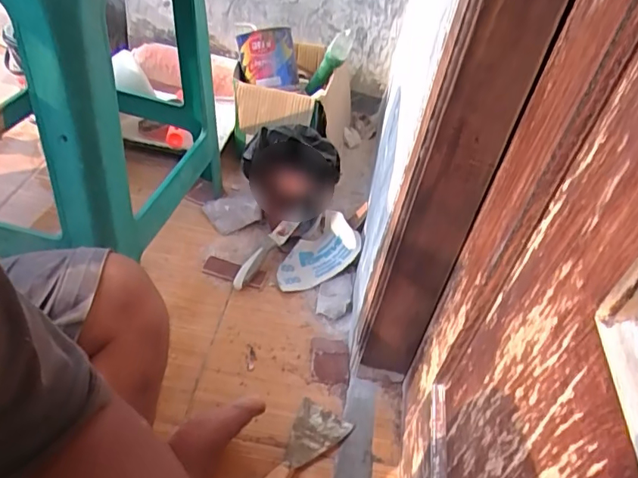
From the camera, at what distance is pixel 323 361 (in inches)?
27.32

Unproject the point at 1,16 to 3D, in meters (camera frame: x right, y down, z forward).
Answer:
(-0.730, -0.513, 1.230)

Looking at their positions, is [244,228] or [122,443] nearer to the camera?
[122,443]

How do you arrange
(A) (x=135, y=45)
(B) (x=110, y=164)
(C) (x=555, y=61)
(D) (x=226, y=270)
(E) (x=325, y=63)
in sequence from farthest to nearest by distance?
(A) (x=135, y=45)
(E) (x=325, y=63)
(D) (x=226, y=270)
(B) (x=110, y=164)
(C) (x=555, y=61)

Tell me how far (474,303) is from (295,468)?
28.8 cm

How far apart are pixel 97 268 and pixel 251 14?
0.775 m

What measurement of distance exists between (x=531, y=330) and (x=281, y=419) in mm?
382

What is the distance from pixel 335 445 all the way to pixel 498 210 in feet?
1.109

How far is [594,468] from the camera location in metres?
0.239

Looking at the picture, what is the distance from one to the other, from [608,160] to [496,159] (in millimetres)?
173

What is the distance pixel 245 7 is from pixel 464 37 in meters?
0.771

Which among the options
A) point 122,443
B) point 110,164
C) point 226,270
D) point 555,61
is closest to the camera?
point 122,443

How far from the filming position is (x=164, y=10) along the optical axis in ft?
3.636

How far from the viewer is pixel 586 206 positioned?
1.010ft

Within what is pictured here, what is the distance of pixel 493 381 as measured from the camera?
1.282 feet

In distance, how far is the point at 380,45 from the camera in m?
1.085

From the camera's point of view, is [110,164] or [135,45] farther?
[135,45]

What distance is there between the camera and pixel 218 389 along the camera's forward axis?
2.134ft

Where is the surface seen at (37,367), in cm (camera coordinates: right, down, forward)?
(-13.8, 6.3, 25.7)

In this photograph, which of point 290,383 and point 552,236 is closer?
point 552,236

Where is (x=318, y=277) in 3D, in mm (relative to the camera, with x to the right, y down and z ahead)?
(-1, 61, 816)

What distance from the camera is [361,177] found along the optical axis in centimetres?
103.0

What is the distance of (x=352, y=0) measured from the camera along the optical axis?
106.9 centimetres
